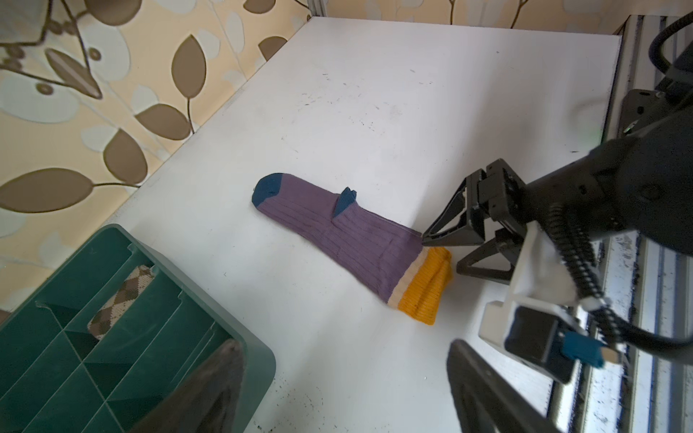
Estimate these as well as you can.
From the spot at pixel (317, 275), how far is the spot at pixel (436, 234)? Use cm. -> About 16 cm.
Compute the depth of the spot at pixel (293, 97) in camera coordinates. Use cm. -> About 53 cm.
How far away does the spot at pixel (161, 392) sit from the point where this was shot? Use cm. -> About 29 cm.
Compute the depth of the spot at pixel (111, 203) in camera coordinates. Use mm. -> About 490 mm.
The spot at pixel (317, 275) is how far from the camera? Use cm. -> About 33 cm.
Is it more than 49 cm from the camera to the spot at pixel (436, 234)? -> No.
